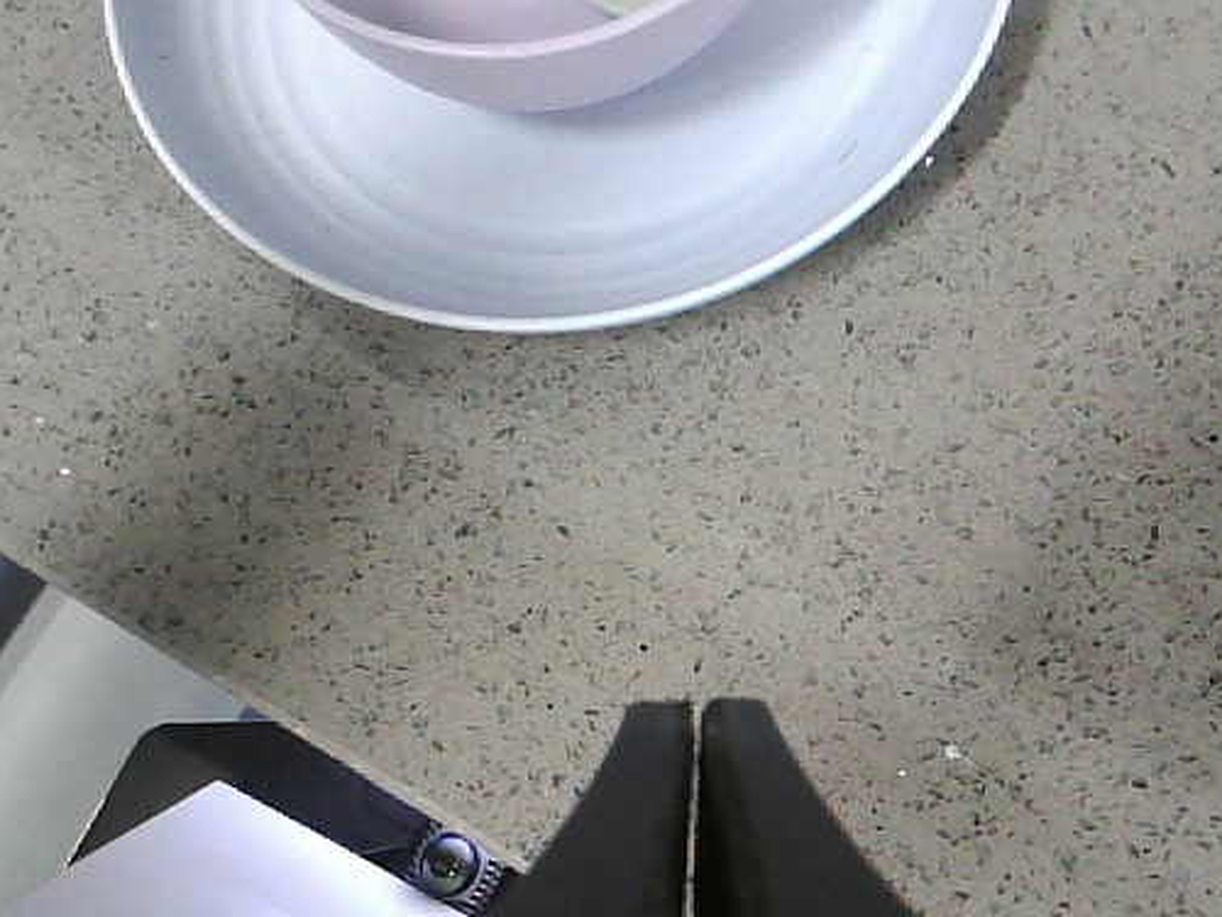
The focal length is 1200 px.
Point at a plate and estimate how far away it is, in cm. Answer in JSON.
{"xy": [560, 213], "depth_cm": 29.0}
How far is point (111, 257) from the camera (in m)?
0.302
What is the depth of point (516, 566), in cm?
27.2
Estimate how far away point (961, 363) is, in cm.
27.9
